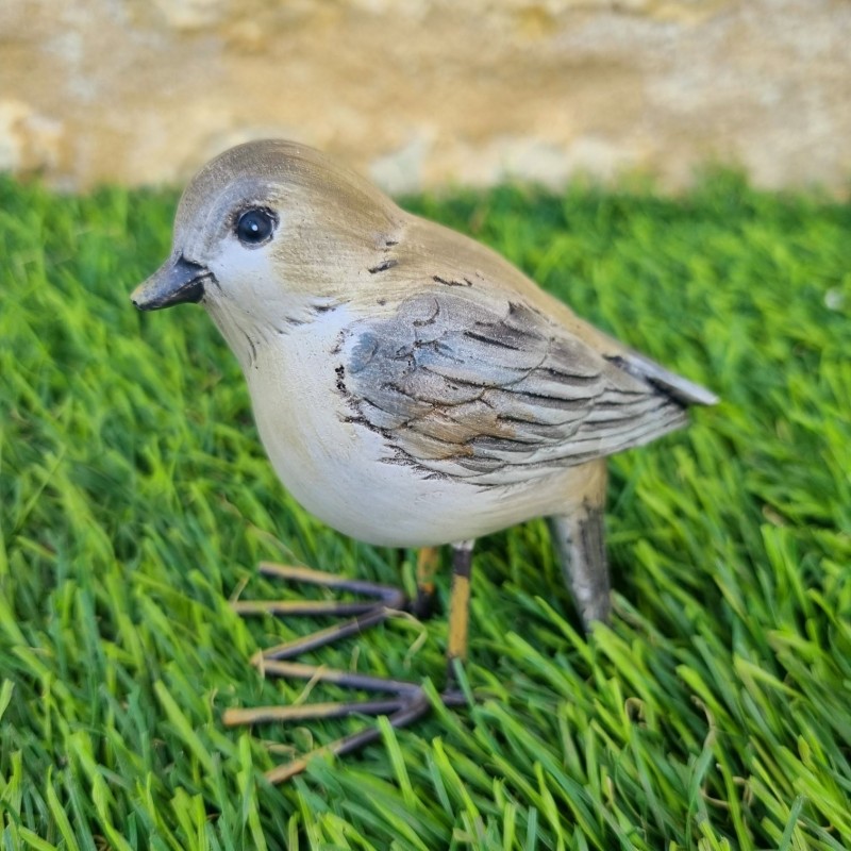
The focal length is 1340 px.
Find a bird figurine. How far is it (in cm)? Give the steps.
Location: (402, 396)
Edge pixels: (237, 146), (583, 624)
Span in pixels = √((583 − 237)² + (624 − 146)²) = 590 px
Real span ≈ 14.0 cm
Distance = focal length × real span ÷ span in pixels = 1340 × 14.0 ÷ 590 = 31.8 cm
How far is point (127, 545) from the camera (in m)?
0.416
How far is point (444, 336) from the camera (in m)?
0.313
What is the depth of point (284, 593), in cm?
40.1
